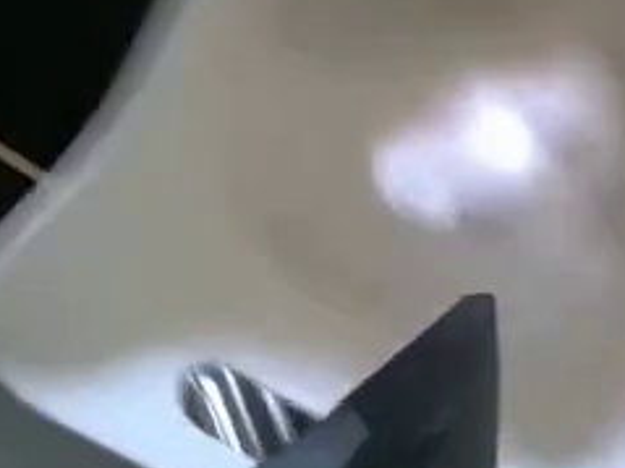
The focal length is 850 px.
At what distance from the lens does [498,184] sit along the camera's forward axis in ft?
0.619

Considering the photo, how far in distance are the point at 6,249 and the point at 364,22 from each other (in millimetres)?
83

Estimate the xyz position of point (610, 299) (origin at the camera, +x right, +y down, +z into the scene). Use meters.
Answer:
(0.065, 0.015, 0.180)

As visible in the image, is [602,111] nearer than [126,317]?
Yes

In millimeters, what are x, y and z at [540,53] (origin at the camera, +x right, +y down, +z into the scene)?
(47, -38, 170)

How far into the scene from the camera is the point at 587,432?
17.9 cm

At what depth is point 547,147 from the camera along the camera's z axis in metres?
0.181

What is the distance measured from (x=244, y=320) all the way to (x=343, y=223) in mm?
31

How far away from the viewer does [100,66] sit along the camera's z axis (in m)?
0.239

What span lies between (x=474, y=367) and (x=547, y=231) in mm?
117

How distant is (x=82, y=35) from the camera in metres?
0.235

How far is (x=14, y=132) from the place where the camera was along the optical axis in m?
0.258

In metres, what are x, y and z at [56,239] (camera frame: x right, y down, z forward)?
(-0.050, 0.001, 0.190)

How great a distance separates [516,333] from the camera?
19.7cm

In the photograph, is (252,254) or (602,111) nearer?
(602,111)

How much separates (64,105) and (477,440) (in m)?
0.193

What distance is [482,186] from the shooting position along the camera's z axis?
190 mm

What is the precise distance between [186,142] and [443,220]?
0.059 metres

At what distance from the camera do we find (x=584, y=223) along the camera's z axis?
18.8 cm
